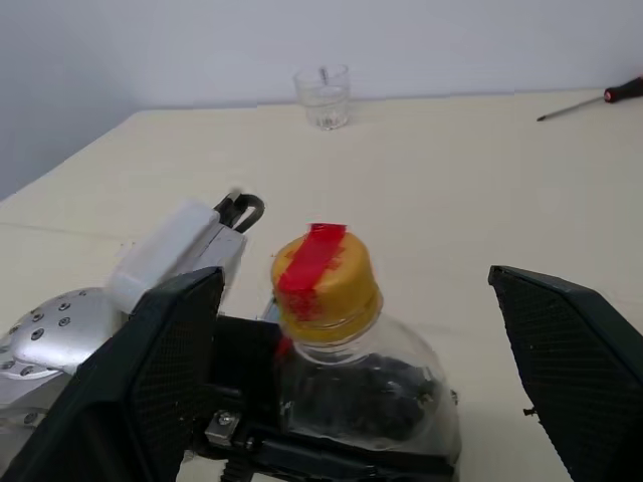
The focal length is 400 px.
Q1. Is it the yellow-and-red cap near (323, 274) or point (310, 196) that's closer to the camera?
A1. The yellow-and-red cap near (323, 274)

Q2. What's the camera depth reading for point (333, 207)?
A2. About 441 mm

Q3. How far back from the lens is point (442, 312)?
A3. About 300 mm

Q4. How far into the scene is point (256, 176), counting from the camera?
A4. About 534 mm

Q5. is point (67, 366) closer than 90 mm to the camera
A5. No

